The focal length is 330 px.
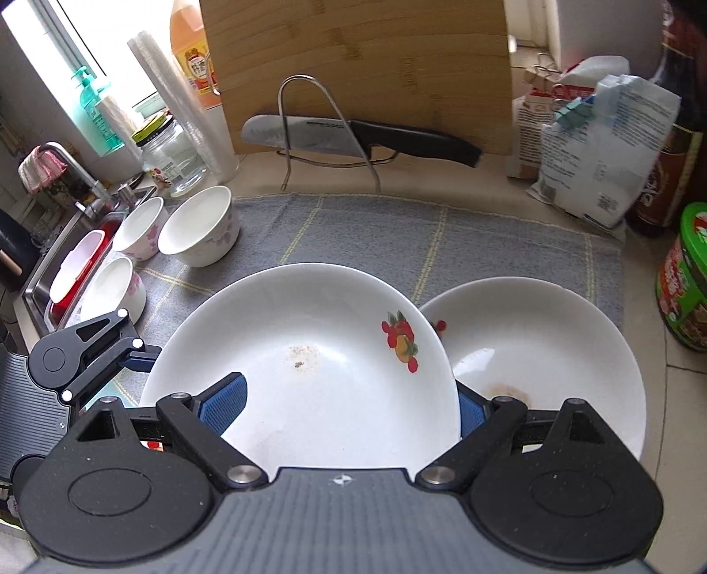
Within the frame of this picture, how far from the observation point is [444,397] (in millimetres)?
111

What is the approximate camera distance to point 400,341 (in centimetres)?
13.8

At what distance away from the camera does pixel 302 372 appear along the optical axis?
0.531ft

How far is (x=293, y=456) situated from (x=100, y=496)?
0.356 ft

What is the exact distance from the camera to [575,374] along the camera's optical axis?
0.184m

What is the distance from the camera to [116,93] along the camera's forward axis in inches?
16.26

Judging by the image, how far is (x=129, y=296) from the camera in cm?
33.5

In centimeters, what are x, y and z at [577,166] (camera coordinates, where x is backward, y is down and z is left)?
(-21.1, -11.7, -19.9)

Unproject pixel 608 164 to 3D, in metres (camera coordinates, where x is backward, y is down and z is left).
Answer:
(-0.187, -0.113, -0.217)

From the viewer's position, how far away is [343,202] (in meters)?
0.354

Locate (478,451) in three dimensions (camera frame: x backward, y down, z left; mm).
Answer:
(-64, 33, -30)

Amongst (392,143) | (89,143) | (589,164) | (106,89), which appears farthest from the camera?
(89,143)

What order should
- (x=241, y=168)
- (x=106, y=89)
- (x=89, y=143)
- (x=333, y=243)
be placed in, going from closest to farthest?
(x=333, y=243) → (x=241, y=168) → (x=106, y=89) → (x=89, y=143)

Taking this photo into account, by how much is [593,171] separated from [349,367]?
25.4cm

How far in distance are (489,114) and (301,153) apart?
0.887 ft

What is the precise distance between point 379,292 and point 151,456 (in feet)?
0.366

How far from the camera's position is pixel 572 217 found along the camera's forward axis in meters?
0.252

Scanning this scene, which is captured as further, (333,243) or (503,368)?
(333,243)

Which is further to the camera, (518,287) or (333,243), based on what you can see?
(333,243)

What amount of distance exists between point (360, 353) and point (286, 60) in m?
0.320

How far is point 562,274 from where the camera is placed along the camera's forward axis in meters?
0.228

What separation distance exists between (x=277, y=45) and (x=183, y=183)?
328 mm
